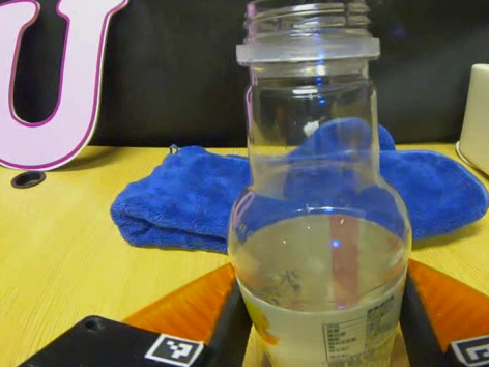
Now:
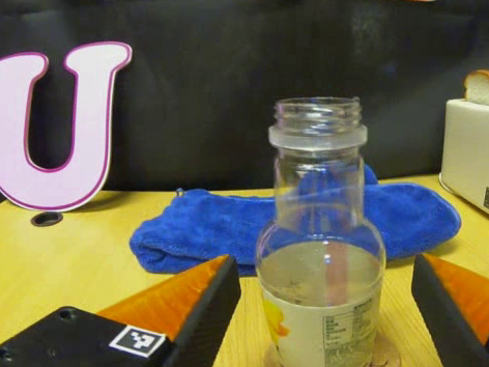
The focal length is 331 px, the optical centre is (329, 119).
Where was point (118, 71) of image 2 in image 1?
[114, 14]
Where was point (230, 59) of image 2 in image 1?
[238, 5]
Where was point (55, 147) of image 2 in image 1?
[42, 100]
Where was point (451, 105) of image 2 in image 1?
[477, 69]
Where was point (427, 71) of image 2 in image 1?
[451, 31]
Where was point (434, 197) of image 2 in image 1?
[460, 170]
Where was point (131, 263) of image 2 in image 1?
[112, 234]
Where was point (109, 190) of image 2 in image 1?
[97, 145]
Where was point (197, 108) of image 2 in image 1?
[198, 58]
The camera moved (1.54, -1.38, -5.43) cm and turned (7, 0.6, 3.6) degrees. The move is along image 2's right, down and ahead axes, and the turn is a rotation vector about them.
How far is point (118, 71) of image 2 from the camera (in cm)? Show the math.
Same point in image 1: (114, 14)
Lens distortion: too large to triangulate
Depth ≈ 49.9 cm
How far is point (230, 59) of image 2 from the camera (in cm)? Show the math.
Same point in image 1: (238, 5)
Lens distortion: too large to triangulate
Depth ≈ 53.2 cm
